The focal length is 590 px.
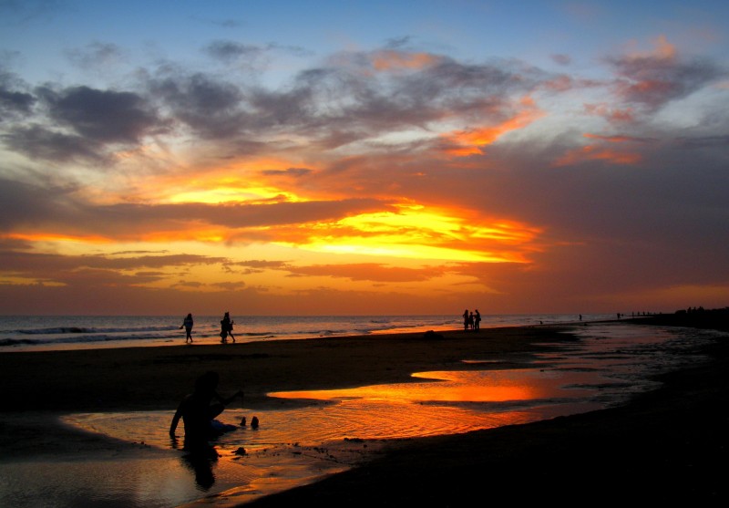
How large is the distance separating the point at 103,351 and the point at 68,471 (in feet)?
95.5

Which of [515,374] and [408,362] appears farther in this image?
[408,362]

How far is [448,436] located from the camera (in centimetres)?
1111

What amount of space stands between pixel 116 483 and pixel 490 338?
4711 cm

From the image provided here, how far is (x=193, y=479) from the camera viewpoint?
8.62 metres

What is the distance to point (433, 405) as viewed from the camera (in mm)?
15656

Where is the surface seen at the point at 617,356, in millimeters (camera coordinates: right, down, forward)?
(13391, 5405, 31109)

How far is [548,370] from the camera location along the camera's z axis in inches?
979

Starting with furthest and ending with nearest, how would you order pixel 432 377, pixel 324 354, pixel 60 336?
pixel 60 336 → pixel 324 354 → pixel 432 377

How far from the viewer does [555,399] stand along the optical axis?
16391 millimetres

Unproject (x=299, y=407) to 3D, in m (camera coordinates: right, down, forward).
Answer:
(-1.73, 4.06, 15.56)

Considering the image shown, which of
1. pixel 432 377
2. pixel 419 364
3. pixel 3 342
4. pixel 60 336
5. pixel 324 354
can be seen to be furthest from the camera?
pixel 60 336

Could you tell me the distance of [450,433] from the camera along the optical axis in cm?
1176

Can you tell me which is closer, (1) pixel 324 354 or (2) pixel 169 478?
(2) pixel 169 478

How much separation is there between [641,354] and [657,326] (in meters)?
54.2

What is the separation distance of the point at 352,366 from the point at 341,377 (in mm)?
4423

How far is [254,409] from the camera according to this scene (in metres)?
15.2

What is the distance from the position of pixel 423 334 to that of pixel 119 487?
5879cm

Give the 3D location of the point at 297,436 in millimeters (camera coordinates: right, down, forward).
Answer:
(-1350, 3674, 11844)

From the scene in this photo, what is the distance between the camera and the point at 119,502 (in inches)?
299

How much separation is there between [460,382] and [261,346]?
23.8 m

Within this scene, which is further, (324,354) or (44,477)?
(324,354)

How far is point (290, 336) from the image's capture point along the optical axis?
67625 mm
